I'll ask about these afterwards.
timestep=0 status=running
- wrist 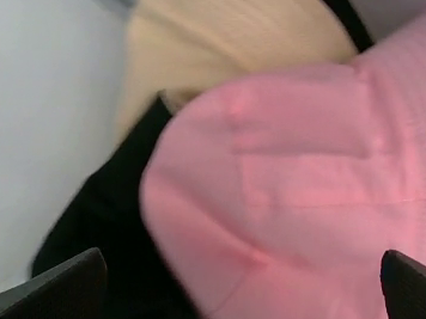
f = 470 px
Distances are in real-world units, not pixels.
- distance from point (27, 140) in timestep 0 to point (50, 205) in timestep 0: 2.4 inches
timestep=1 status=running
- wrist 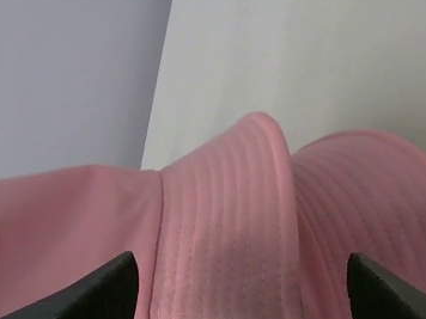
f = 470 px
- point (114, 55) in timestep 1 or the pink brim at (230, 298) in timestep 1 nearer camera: the pink brim at (230, 298) in timestep 1
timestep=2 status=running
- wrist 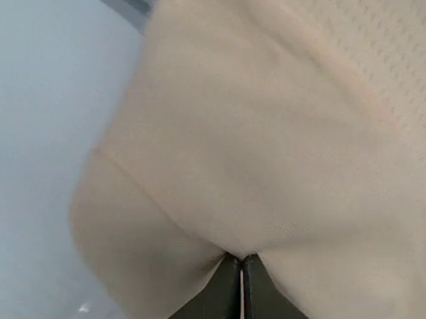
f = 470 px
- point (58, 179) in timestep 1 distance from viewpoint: 8.1 inches
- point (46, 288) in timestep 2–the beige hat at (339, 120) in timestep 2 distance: 8.7 inches
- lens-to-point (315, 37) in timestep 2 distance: 5.5 inches
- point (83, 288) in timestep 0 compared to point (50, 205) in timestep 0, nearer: point (83, 288) in timestep 0
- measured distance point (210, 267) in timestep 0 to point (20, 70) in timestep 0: 11.5 inches
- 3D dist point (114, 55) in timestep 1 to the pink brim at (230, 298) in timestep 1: 28.8 inches
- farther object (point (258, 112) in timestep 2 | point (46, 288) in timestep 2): point (46, 288) in timestep 2
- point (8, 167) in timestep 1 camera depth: 30.0 inches
